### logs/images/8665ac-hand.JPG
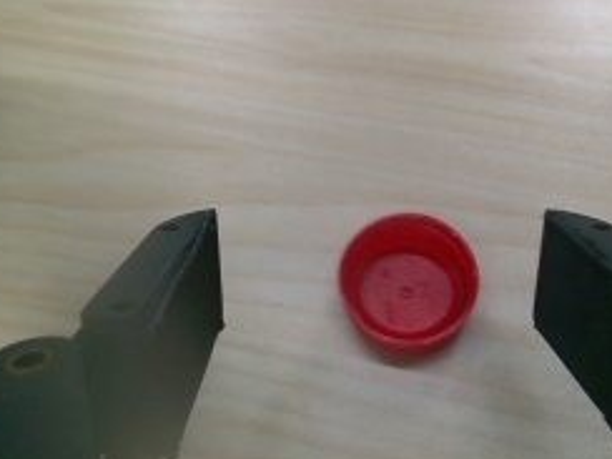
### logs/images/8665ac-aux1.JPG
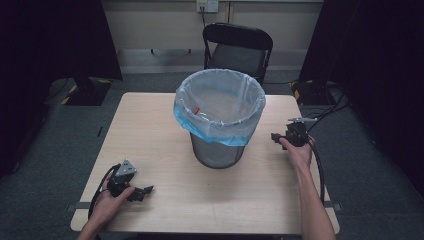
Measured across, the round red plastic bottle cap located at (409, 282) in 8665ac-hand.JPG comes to three centimetres.
